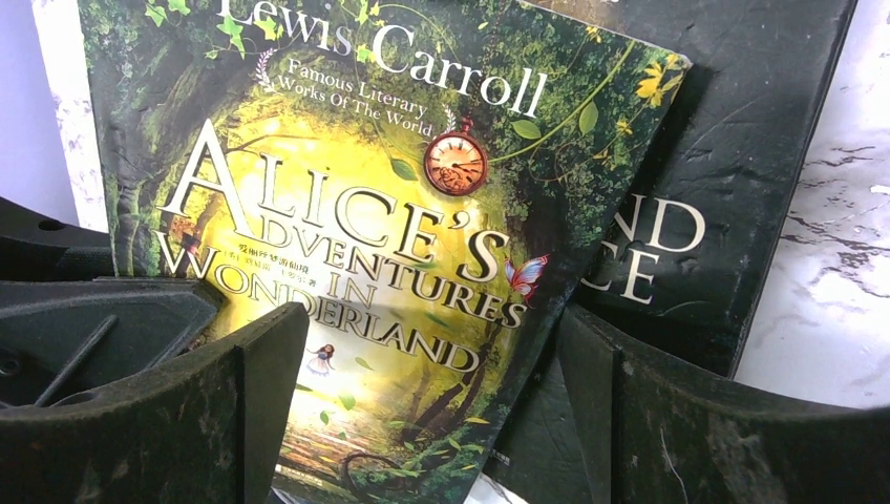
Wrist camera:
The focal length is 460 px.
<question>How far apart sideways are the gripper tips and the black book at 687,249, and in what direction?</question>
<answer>The left/right gap between the gripper fingers and the black book at 687,249 measures 7.2 centimeters right.</answer>
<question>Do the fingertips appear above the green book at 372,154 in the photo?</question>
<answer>No.</answer>
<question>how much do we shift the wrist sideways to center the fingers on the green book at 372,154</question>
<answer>The left/right gap between the gripper fingers and the green book at 372,154 measures 1.4 centimeters left.</answer>
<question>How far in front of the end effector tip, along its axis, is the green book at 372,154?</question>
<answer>Counting only the direction the gripper points, the green book at 372,154 is ahead of the jaw tips by 2.0 centimeters.</answer>
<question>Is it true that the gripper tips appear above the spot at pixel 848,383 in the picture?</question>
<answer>Yes.</answer>
